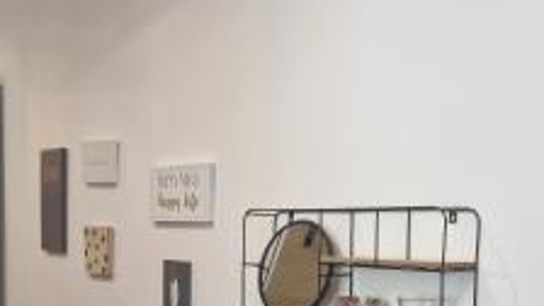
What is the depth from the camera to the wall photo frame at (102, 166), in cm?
259.0
